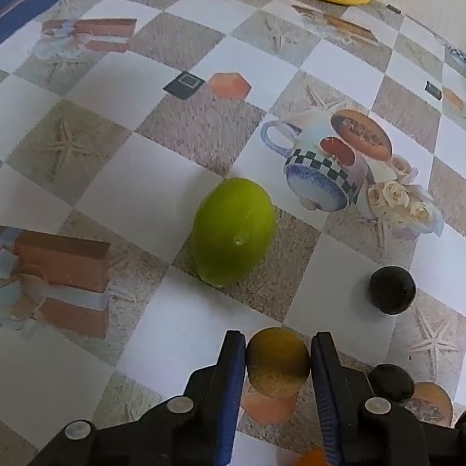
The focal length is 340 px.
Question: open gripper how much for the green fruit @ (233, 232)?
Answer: 3.8 centimeters

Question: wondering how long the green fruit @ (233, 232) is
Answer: 5.4 centimeters

